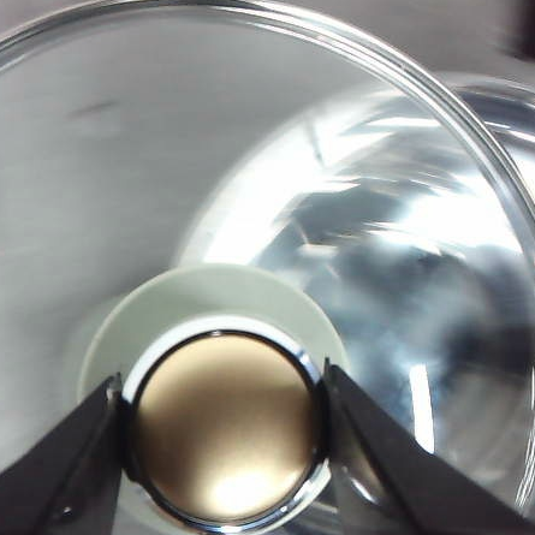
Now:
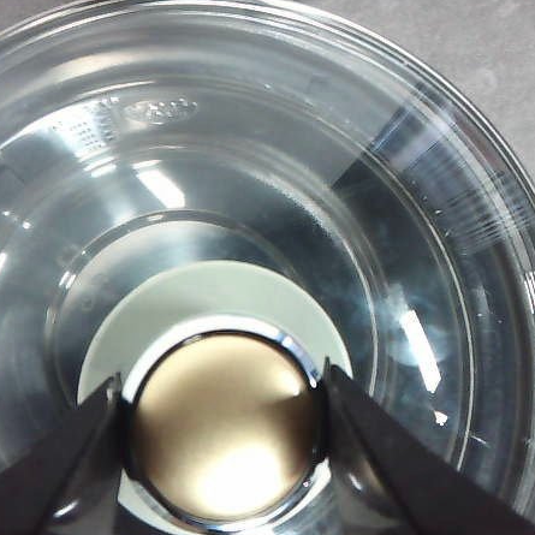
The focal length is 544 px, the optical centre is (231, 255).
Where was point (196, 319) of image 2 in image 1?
moved
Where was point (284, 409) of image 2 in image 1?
moved
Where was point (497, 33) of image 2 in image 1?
out of view
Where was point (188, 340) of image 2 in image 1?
moved
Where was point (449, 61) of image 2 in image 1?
out of view
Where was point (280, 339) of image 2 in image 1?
moved
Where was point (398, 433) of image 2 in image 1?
on the gripper
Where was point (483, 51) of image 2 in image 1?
out of view
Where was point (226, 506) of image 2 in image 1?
moved
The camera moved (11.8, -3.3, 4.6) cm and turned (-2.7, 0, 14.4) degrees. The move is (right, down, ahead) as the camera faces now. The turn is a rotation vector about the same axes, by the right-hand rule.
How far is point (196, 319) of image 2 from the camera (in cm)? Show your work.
Same point in image 1: it moved, so can't triangulate
Depth ≈ 10.9 cm
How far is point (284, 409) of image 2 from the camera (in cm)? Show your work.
Same point in image 1: it moved, so can't triangulate
Depth ≈ 10.4 cm
